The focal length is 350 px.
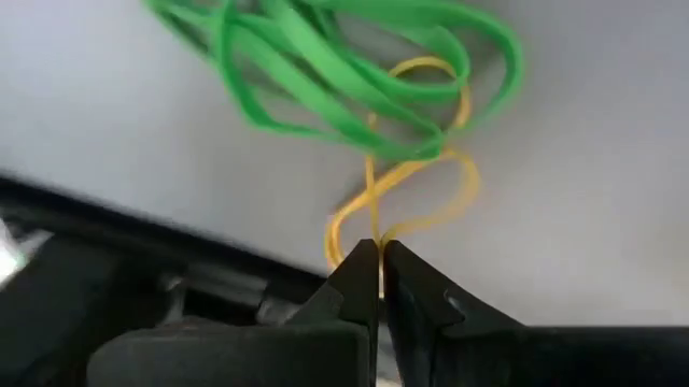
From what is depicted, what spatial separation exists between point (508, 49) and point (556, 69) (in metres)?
0.015

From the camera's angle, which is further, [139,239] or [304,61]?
[139,239]

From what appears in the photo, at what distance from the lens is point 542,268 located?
13.8 centimetres

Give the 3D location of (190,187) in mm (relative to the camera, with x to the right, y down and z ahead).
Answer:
(-55, -3, 121)

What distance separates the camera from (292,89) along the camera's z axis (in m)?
0.086

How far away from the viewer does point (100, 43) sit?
0.297ft

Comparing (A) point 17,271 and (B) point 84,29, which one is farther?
(A) point 17,271

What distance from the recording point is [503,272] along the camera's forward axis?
0.462ft

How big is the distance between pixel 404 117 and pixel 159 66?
6.7cm

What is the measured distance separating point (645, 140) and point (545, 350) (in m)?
0.094

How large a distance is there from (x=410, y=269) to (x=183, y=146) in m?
0.080

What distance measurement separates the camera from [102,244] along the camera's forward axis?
12.4 centimetres

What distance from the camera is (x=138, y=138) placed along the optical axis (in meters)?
0.110

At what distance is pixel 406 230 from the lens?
12.8 cm

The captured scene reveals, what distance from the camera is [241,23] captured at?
81 mm

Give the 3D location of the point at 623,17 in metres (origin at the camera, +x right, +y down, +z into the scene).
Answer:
(0.062, -0.040, 0.077)

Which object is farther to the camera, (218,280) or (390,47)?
(218,280)
